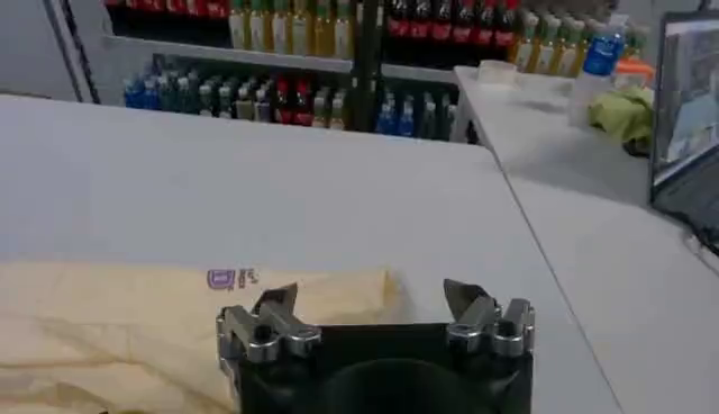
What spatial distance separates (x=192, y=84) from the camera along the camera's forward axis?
4.566 feet

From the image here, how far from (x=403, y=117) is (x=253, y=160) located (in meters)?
0.93

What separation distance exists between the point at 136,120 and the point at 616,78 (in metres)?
1.06

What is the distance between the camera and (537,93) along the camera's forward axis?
3.160ft

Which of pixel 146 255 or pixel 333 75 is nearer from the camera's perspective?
pixel 146 255

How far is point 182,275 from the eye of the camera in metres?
0.35

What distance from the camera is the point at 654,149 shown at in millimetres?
518

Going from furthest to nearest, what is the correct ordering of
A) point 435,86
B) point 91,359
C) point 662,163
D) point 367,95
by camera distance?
point 435,86, point 367,95, point 662,163, point 91,359

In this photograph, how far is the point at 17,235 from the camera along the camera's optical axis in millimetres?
372

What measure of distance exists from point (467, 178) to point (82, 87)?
2.33 metres

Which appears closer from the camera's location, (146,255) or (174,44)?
(146,255)

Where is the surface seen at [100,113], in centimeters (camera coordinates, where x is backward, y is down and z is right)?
(-62.2, -17.1, -44.5)

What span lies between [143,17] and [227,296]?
4.429 feet

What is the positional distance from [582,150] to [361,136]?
416 millimetres

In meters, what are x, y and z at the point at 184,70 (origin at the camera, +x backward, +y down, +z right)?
(-1.465, -0.570, -0.711)

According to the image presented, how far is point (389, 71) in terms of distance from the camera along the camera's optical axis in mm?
1289

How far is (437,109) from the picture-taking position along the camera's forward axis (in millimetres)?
1412

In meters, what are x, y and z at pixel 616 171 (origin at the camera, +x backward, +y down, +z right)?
(-0.623, -0.072, 0.426)

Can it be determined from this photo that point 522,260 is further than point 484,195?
No

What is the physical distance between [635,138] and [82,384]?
0.90 m

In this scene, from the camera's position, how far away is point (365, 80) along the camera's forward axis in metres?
1.23

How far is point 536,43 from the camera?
1.22m

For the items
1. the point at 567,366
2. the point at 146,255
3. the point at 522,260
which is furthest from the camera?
the point at 522,260
